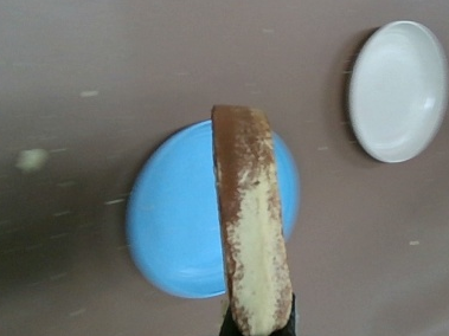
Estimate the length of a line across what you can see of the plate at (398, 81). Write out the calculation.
Physical size: about 19.7 cm
Edges: (398, 21), (398, 161)
Size in the image = 161 - 21 = 140 px
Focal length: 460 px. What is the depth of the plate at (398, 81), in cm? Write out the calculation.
Depth = focal length * physical size / size in the image = 460 * 19.7 / 140 = 64.7 cm
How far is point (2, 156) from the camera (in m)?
0.386
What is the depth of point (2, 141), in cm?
38.4
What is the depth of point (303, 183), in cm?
59.6
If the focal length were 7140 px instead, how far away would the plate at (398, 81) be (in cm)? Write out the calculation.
Depth = focal length * physical size / size in the image = 7140 * 19.7 / 140 = 1004.7 cm
